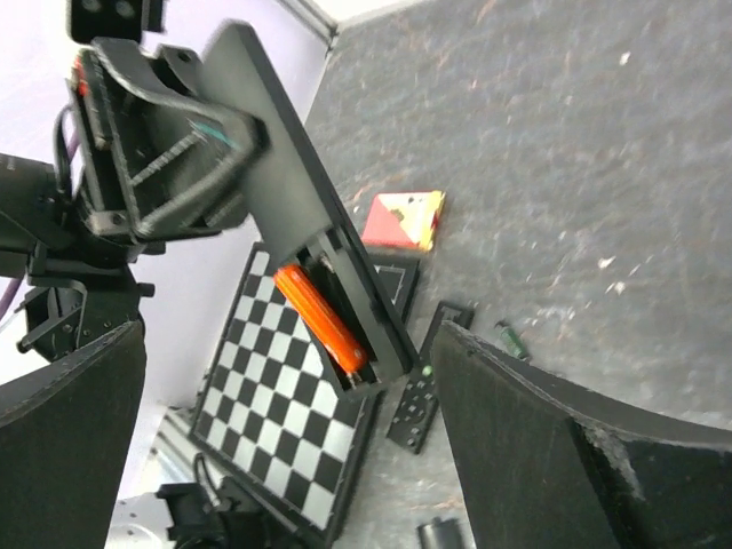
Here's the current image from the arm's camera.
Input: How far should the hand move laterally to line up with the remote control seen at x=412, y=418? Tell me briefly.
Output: 11.8 centimeters right.
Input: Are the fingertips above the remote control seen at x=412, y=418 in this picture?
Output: Yes.
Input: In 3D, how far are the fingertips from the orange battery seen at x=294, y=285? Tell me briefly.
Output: My estimate: 2.8 centimeters.
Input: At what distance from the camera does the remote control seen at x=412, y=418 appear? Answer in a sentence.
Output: The remote control seen at x=412, y=418 sits about 48.4 centimeters away.
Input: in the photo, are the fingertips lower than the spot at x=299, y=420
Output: No.
